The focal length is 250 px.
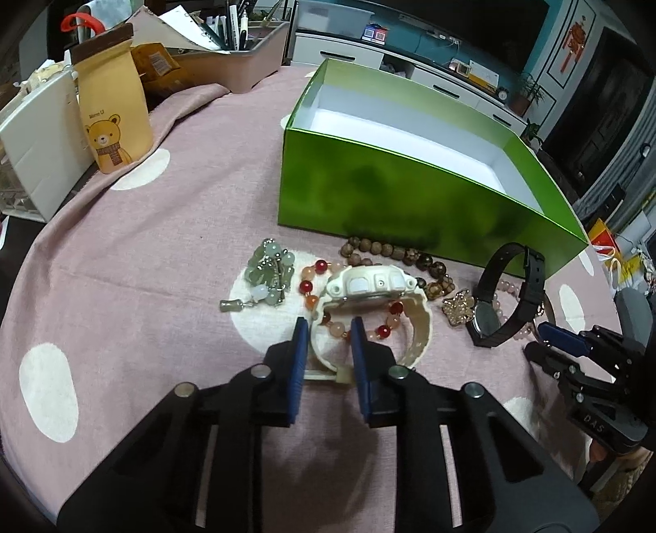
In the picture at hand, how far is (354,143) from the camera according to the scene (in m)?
0.112

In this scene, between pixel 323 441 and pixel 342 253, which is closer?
pixel 323 441

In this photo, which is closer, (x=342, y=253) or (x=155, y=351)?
(x=155, y=351)

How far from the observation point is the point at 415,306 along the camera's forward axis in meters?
0.132

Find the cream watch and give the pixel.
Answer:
(371, 301)

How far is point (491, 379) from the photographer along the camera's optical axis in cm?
13.5

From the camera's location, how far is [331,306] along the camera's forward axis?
0.406 ft

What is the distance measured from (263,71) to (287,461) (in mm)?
459

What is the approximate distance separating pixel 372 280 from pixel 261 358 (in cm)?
6.9

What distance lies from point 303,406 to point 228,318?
0.202 ft

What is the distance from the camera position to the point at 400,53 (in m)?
1.252

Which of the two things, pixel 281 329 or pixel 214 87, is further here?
pixel 214 87

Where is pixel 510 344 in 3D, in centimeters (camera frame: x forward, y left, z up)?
(15.4, -14.6, -6.8)

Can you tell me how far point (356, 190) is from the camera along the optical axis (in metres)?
0.137

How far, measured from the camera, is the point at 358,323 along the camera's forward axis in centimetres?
11.4

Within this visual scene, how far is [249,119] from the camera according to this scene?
9.52 inches

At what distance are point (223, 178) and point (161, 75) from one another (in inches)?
8.16

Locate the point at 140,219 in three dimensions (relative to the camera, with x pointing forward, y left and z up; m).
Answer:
(0.147, 0.139, 0.030)
